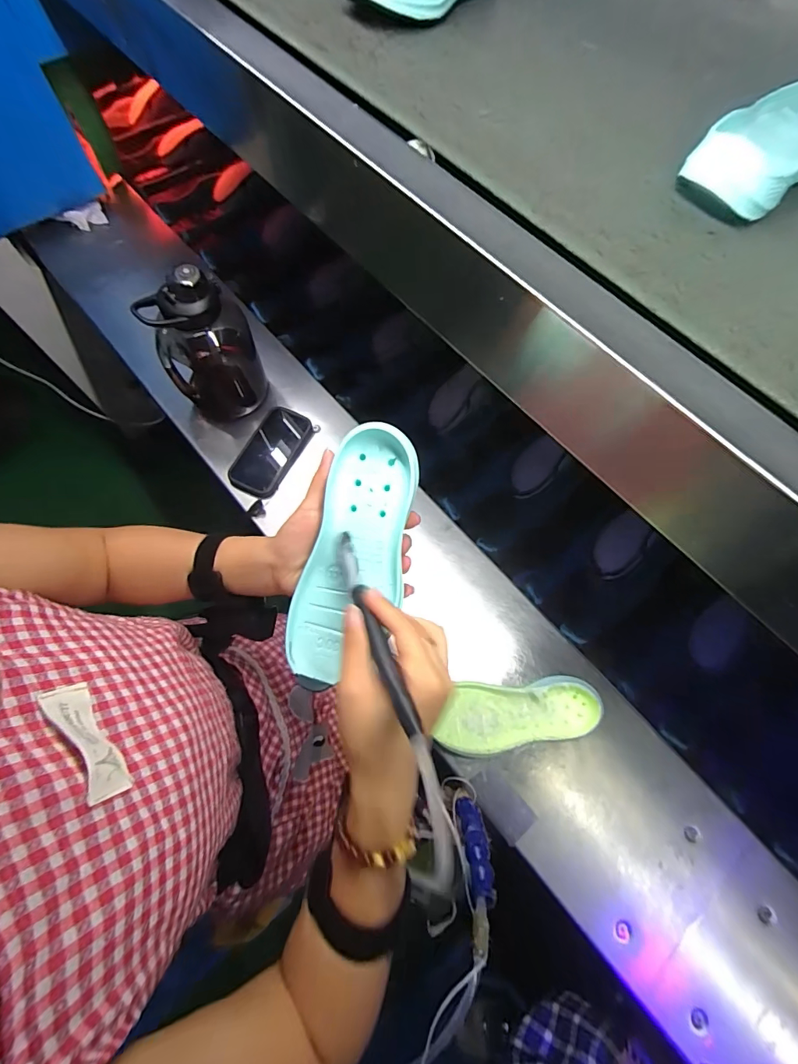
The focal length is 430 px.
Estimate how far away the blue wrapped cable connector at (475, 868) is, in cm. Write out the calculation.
Endpoints: (462, 796), (486, 958)
Actual size ≈ 16.7 cm
Apparent size = √((486 − 462)² + (958 − 796)²) = 164 px
Distance from the camera = focal length × actual size ÷ apparent size = 430 × 16.7 ÷ 164 = 43.8 cm
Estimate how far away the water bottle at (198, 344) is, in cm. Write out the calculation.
Endpoints: (172, 269), (253, 412)
Actual size ≈ 24.7 cm
Apparent size = √((253 − 172)² + (412 − 269)²) = 164 px
Distance from the camera = focal length × actual size ÷ apparent size = 430 × 24.7 ÷ 164 = 64.8 cm
